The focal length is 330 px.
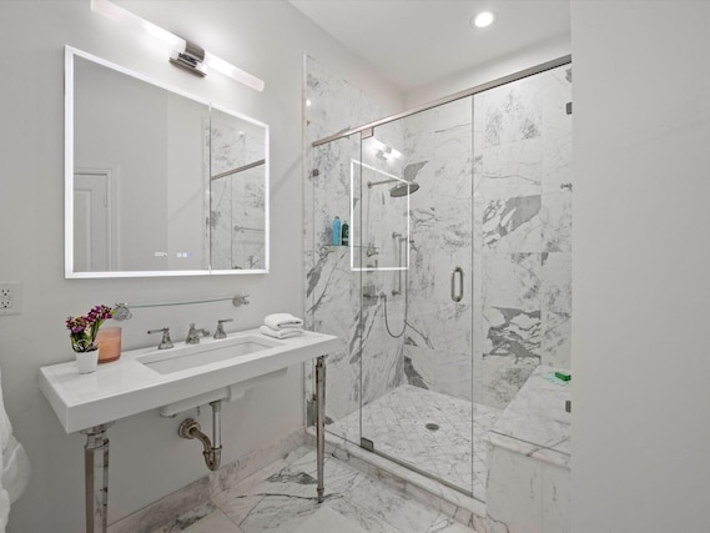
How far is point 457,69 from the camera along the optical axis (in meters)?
2.76

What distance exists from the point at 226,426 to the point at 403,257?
1413mm

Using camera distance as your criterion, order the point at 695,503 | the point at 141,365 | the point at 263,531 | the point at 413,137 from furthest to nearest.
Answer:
the point at 413,137, the point at 263,531, the point at 141,365, the point at 695,503

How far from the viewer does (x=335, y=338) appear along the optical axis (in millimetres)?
1694

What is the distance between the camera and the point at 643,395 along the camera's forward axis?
2.70 ft

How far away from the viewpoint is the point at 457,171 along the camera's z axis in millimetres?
2007

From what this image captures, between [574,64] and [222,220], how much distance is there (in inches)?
65.2

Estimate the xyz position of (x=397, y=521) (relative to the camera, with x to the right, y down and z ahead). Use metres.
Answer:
(0.21, 1.21, 1.55)

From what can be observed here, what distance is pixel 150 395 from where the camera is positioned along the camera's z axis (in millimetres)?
1058

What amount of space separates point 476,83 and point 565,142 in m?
1.03

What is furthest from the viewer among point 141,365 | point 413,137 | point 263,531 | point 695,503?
point 413,137

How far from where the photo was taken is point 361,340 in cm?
230

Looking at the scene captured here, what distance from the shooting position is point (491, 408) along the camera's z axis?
2.30m

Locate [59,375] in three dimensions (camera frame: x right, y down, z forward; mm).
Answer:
(-1010, 372, 1175)

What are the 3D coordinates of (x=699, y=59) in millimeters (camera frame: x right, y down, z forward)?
(826, -496, 748)

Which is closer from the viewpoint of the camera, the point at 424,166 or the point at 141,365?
the point at 141,365

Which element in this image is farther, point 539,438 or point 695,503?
point 539,438

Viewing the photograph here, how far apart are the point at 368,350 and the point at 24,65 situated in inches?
83.7

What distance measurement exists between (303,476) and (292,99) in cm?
231

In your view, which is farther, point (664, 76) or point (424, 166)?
point (424, 166)

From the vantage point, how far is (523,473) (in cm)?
127

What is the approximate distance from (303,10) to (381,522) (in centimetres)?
300

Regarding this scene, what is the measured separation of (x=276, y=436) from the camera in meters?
2.07
